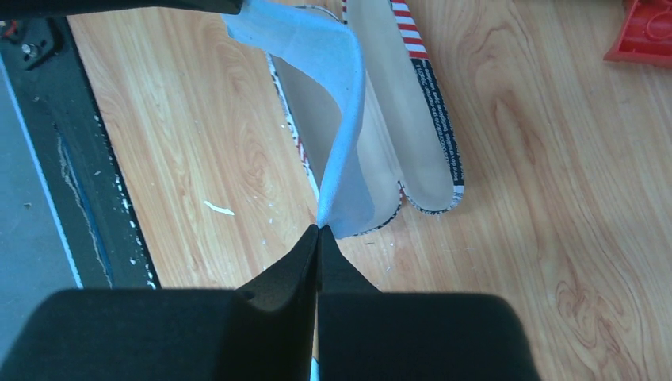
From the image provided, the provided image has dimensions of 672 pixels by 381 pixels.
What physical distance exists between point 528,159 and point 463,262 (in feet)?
0.268

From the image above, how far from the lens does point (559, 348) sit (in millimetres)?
226

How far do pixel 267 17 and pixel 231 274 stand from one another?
25.3 cm

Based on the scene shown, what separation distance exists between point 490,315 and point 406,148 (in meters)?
0.219

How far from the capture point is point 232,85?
29.4 centimetres

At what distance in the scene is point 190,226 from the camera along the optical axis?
33.5cm

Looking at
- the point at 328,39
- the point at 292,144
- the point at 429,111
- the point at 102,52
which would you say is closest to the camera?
the point at 328,39

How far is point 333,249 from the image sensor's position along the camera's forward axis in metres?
0.113

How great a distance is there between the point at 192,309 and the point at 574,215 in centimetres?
24.4

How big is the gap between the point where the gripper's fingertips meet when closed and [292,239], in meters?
0.149

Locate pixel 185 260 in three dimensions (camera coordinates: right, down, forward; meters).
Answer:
(-0.150, 0.073, 0.344)

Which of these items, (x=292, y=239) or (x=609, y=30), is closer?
(x=609, y=30)

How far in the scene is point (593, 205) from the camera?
20.8cm

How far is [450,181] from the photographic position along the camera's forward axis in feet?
0.618

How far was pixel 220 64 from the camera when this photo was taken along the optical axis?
11.62 inches

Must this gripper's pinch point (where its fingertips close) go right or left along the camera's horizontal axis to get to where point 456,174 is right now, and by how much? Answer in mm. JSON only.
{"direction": "right", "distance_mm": 74}

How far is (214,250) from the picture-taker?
1.075 ft

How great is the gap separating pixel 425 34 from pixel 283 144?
13.5 cm

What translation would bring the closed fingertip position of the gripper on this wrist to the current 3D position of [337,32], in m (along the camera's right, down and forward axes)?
(0.008, -0.079, -0.020)

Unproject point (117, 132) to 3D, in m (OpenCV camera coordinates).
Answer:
(-0.226, -0.058, 0.355)

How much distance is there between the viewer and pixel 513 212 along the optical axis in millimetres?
225

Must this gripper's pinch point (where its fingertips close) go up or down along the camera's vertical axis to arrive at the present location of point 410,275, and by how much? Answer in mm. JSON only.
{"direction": "down", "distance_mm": 46}

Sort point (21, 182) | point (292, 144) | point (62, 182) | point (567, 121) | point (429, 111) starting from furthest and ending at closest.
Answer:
point (21, 182) > point (62, 182) > point (292, 144) > point (567, 121) > point (429, 111)

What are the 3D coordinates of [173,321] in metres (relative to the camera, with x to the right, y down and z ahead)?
(-0.015, 0.013, 0.032)

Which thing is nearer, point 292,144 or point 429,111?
point 429,111

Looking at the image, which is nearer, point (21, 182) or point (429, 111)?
point (429, 111)
